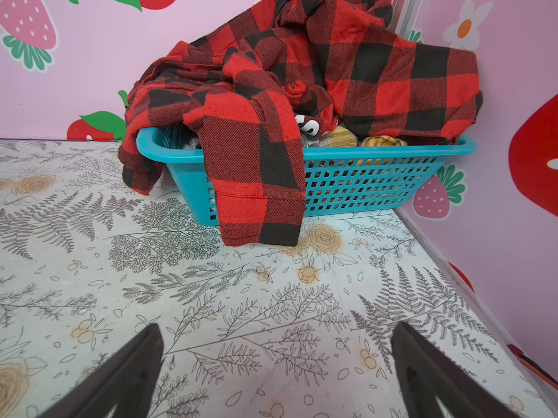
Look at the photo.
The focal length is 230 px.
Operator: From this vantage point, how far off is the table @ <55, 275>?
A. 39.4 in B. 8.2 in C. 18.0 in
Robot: B
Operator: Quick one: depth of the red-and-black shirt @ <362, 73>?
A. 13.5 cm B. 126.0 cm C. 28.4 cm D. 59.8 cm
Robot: C
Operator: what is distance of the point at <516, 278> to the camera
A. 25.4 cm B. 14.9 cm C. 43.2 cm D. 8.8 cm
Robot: A
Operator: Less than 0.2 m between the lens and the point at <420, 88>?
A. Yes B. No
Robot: B
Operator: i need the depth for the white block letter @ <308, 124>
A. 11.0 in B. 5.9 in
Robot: A
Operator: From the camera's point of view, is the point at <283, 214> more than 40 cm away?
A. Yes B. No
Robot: B
